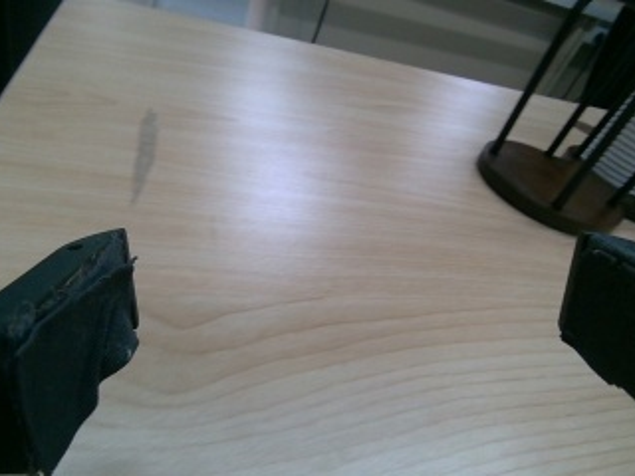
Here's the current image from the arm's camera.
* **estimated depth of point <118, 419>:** 4.8 in
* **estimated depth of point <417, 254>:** 8.8 in
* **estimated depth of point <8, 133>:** 7.8 in
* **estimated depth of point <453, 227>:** 10.0 in
